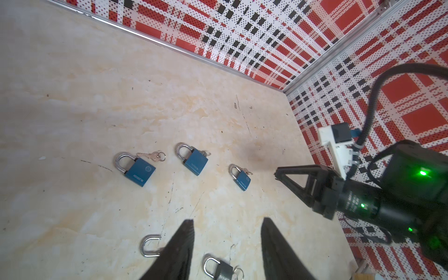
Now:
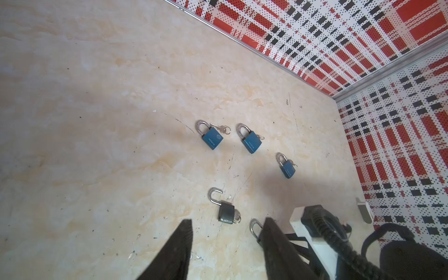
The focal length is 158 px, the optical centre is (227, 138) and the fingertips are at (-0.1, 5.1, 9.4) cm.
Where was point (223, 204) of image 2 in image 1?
[162, 253]
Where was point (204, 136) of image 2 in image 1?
[127, 173]
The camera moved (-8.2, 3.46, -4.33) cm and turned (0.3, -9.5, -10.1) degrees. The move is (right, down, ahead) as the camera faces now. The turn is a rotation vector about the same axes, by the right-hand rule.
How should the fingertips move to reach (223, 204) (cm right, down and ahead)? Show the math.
In image 1: (162, 253)
Lens distortion: small
With the camera's turn undone = (162, 253) rotated by (-0.3, 9.5, 10.1) degrees = (173, 237)
Disparity in x = 173 − 223 = -50 px
Pixels from centre = 173 − 227 = -54 px
Depth = (focal length × move right − pixels from centre × move ahead) / disparity = (158 × (-8.2) − (-54) × (-4.33)) / (-50) = (-1295.6 − 233.82) / (-50) = -1529.42 / (-50) = 30.6 cm
Right of the camera ≈ -0.7 cm
Down from the camera ≈ 12.0 cm
From the fingertips = (right, down, depth) − fingertips = (-0.7, 12.0, 30.6) − (-0.1, 5.1, 9.4) = (-0.6, 6.9, 21.2) cm
If I closed now, would that point be between the fingertips? no
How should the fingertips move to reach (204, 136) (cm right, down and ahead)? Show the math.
In image 1: (127, 173)
Lens distortion: small
With the camera's turn undone = (127, 173) rotated by (-0.3, 9.5, 10.1) degrees = (156, 156)
Disparity in x = 156 − 204 = -48 px
Pixels from centre = 156 − 227 = -71 px
Depth = (focal length × move right − pixels from centre × move ahead) / disparity = (158 × (-8.2) − (-71) × (-4.33)) / (-48) = (-1295.6 − 307.43) / (-48) = -1603.03 / (-48) = 33.4 cm
Right of the camera = (x − centre x) × depth / focal length = (204 − 227) × 33.4 / 158 = -4.9 cm
Down from the camera = (y − centre y) × depth / focal length = (136 − 138) × 33.4 / 158 = -0.4 cm
From the fingertips = (right, down, depth) − fingertips = (-4.9, -0.4, 33.4) − (-0.1, 5.1, 9.4) = (-4.8, -5.5, 24.0) cm
If I closed now, would that point be between the fingertips? no
